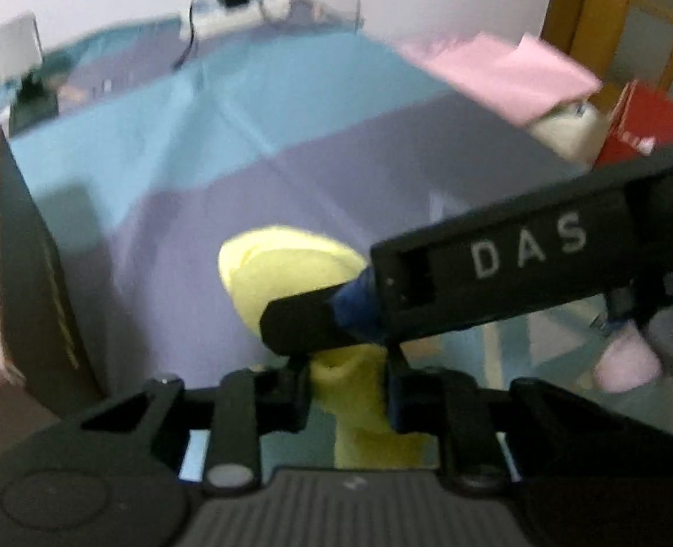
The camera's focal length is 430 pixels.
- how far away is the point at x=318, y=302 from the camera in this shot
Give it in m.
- approx. 0.108 m
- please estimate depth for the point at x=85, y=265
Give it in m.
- approx. 0.264 m
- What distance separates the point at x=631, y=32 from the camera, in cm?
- approx. 93.2 cm
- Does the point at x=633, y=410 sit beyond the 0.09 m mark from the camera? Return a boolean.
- true
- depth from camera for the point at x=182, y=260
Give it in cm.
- approx. 26.8 cm
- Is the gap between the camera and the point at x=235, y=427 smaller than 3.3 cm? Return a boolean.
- false
